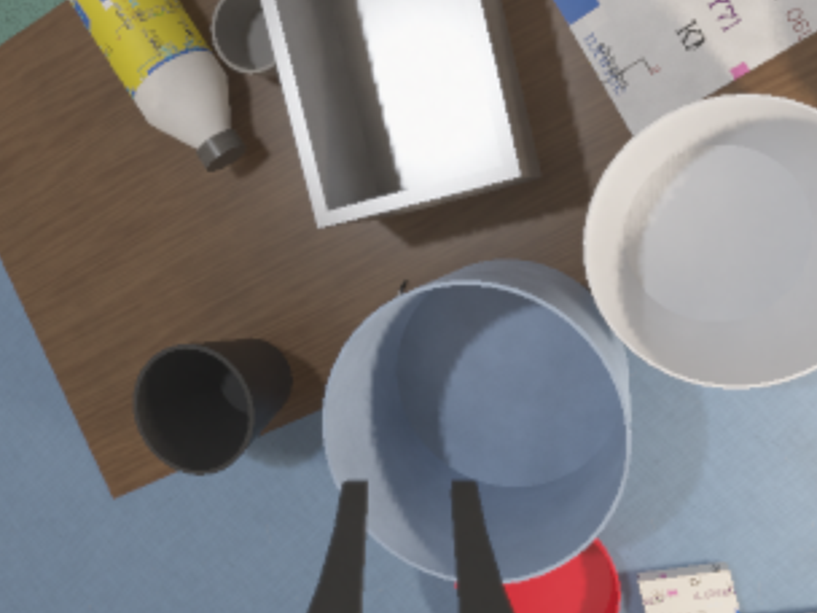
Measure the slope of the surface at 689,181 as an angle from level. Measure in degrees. 0
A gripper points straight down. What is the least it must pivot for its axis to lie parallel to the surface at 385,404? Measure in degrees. 1
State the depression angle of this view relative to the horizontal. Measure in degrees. 73
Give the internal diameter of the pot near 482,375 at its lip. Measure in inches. 5.9
